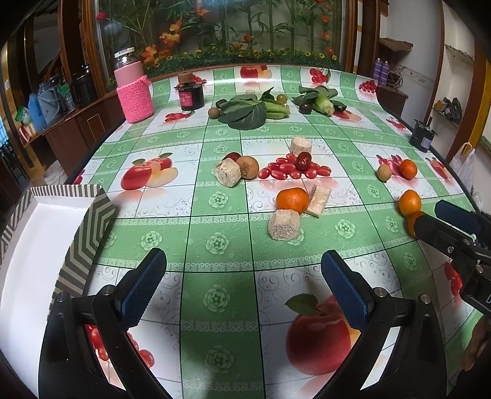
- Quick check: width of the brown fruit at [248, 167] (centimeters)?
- 2.2 cm
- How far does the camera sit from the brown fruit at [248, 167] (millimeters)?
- 205 mm
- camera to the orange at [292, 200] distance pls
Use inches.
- 6.5 in
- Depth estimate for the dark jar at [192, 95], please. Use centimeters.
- 36.1 cm
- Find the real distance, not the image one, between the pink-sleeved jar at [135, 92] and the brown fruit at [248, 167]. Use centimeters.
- 34.0 cm
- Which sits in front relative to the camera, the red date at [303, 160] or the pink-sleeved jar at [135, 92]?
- the red date
